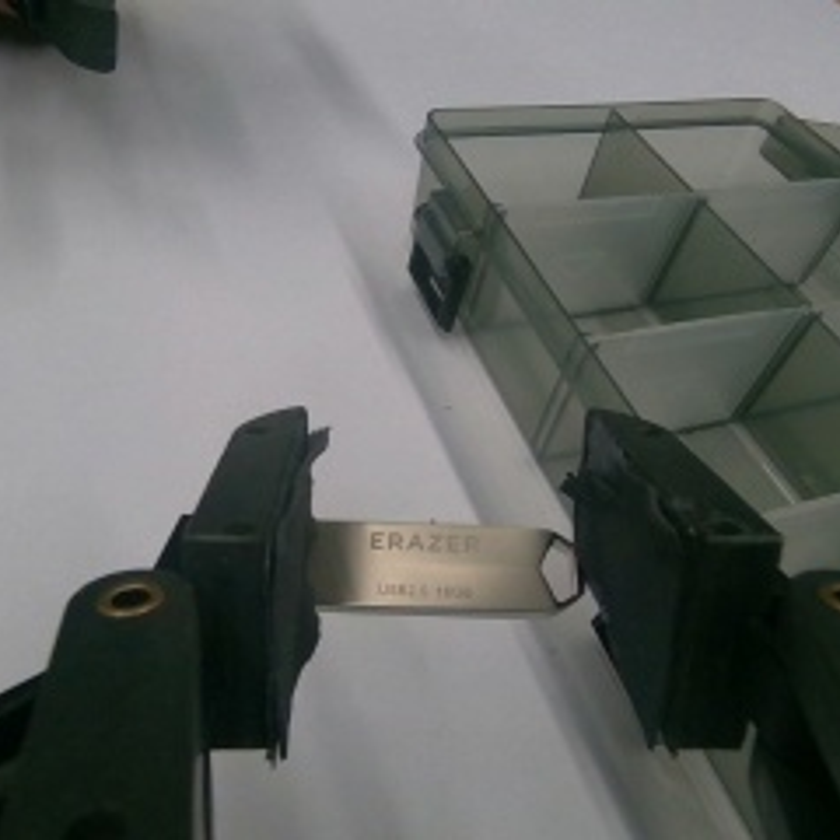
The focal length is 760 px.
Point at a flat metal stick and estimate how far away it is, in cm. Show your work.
Pixel: (428, 544)
Endpoints: (446, 615), (449, 521)
Size in pixels = √((449 − 446)² + (615 − 521)²) = 94 px
True size ≈ 1.1 cm
Distance = focal length × true size / size in pixels = 760 × 1.1 / 94 = 8.9 cm
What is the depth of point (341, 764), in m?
0.142
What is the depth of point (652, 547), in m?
0.076
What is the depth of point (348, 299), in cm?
22.9
